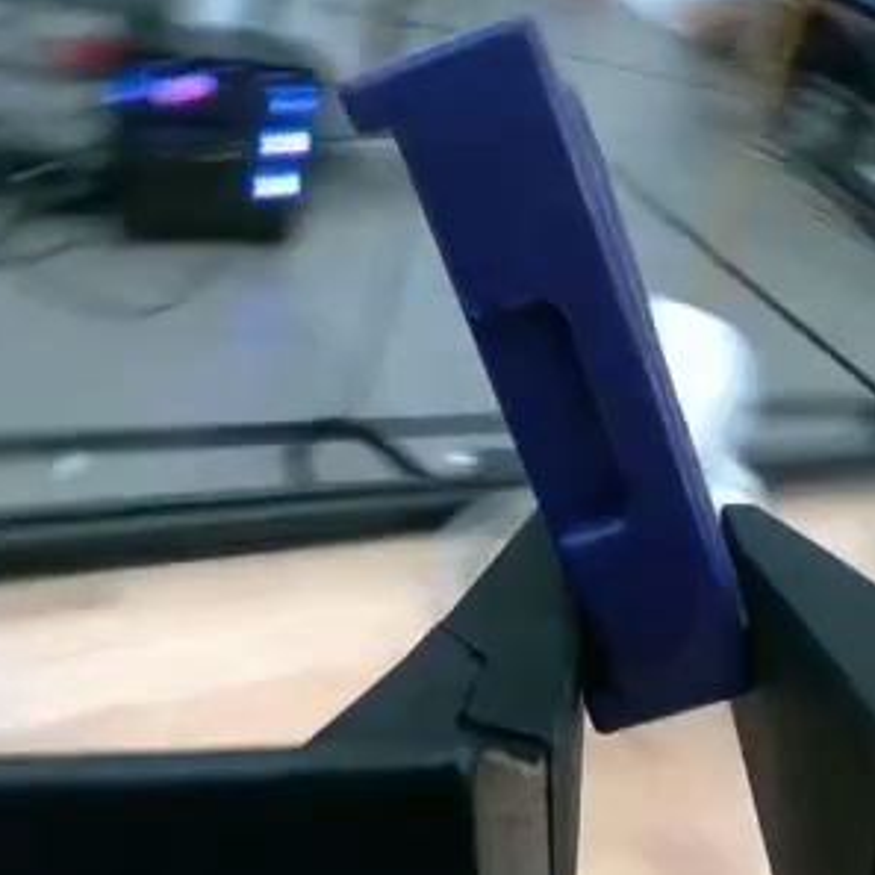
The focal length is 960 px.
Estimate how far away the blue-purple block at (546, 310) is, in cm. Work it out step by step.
Actual size ≈ 6.2 cm
Edges: (438, 45), (706, 702)
Size in pixels = √((706 - 438)² + (702 - 45)²) = 710 px
Depth = focal length × actual size / size in pixels = 960 × 6.2 / 710 = 8.4 cm
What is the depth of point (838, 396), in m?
2.635
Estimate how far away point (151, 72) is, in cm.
223.5
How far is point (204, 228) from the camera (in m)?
2.336
